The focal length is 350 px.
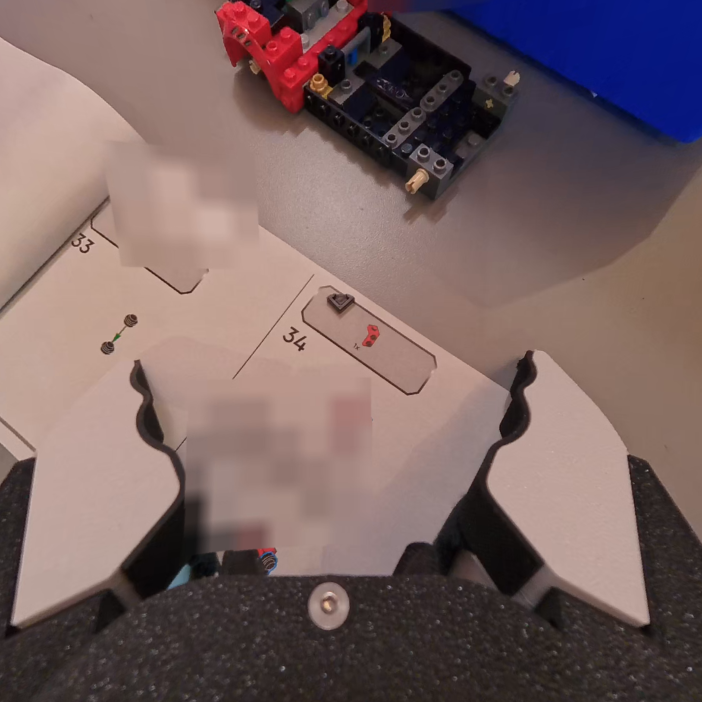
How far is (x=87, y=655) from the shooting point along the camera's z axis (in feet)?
0.136

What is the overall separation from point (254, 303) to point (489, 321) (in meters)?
0.093

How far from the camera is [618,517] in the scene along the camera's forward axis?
6.6cm

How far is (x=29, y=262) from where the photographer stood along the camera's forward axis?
0.138 meters

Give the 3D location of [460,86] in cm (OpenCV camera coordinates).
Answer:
(4.5, -11.0, 15.3)

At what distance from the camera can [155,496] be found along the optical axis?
0.216ft

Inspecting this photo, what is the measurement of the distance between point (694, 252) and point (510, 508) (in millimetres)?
150

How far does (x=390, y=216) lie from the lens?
0.490ft

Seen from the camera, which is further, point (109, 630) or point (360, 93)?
point (360, 93)

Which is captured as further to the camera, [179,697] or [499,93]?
[499,93]

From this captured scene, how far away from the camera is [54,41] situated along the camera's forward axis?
167 millimetres

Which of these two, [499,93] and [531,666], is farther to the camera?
[499,93]

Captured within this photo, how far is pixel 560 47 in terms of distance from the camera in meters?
0.150

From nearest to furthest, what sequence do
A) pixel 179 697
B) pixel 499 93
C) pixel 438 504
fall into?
pixel 179 697 < pixel 438 504 < pixel 499 93

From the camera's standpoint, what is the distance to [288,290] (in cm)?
14.1

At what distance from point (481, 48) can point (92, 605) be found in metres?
0.235

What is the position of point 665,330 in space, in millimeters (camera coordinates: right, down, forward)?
(120, -7, 140)

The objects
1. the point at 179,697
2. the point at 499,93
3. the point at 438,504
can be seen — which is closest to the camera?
the point at 179,697

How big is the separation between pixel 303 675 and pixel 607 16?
0.206m

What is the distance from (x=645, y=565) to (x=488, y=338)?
0.089 metres

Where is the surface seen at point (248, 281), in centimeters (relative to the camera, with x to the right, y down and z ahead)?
(-4.2, -2.8, 14.1)

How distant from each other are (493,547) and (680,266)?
14.8 centimetres

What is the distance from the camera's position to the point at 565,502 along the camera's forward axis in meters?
0.068
